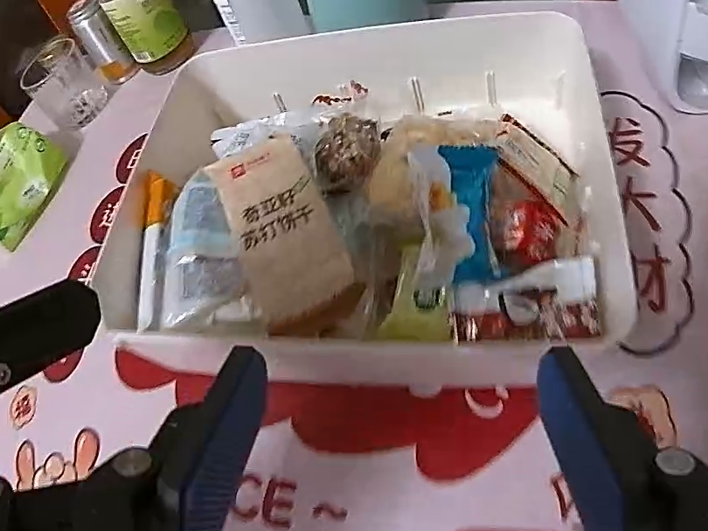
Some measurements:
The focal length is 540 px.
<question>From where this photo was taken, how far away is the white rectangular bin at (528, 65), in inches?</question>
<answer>Roughly 15.0 inches from the viewpoint.</answer>
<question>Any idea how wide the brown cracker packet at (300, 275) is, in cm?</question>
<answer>I'd put it at 5.8 centimeters.</answer>
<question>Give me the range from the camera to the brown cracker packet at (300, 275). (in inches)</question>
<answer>Close to 11.3 inches.</answer>
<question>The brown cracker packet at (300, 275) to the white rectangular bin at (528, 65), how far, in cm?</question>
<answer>Straight line: 22.9 centimeters.</answer>
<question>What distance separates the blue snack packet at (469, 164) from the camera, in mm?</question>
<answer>About 285 millimeters.</answer>
